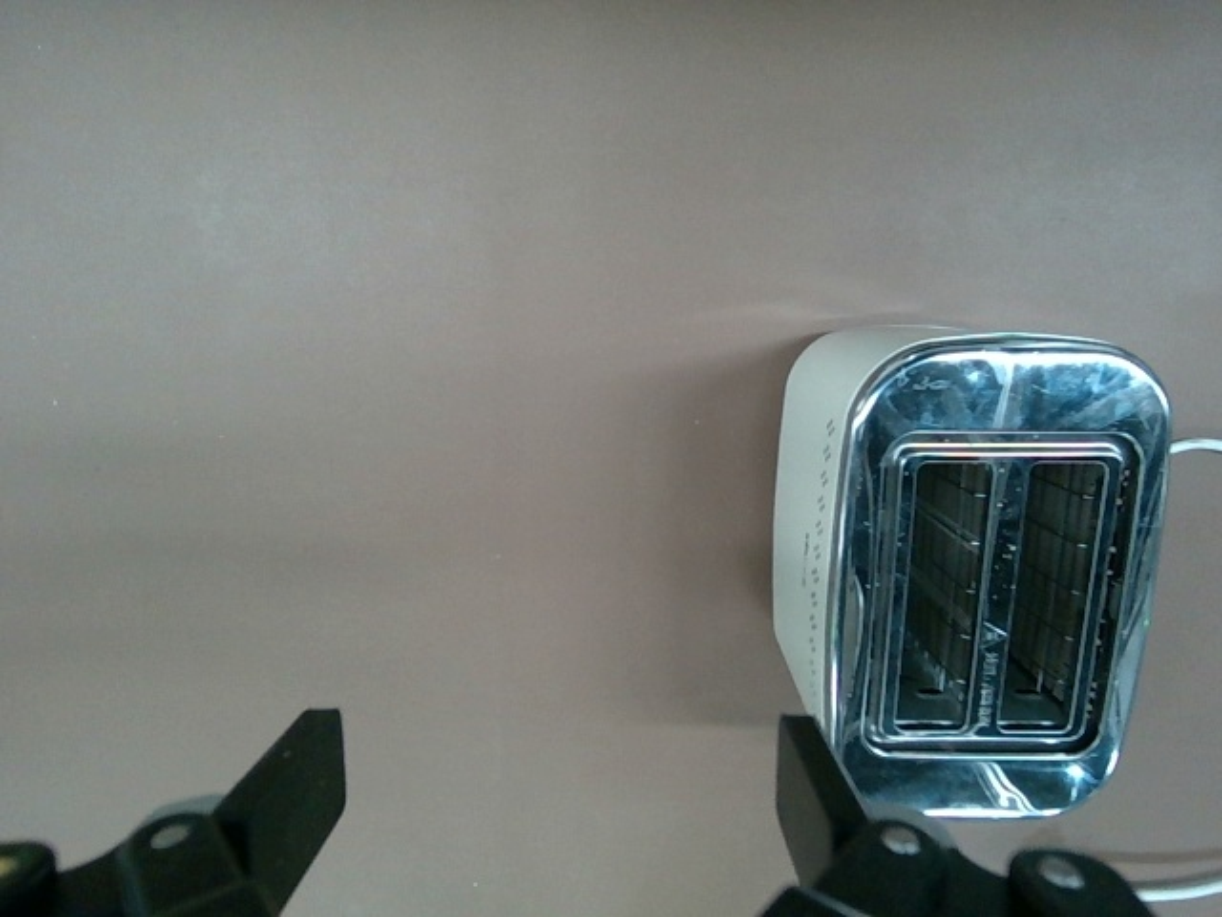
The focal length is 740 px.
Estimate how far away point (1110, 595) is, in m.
0.352
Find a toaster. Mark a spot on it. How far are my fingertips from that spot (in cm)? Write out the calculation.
Where the fingertips would meet: at (567, 731), depth ≈ 16.4 cm
Toaster: at (974, 478), depth ≈ 35.5 cm
Forward = object depth - fingertip depth = 35.5 - 16.4 = 19.1 cm
Right of the fingertips ≈ 18.4 cm
Down from the fingertips ≈ -5.2 cm
Distance = √(forward² + right² + down²) = √(19.1² + 18.4² + (-5.2)²) = 27.0 cm
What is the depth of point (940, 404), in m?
0.334
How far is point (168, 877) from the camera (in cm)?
9.6
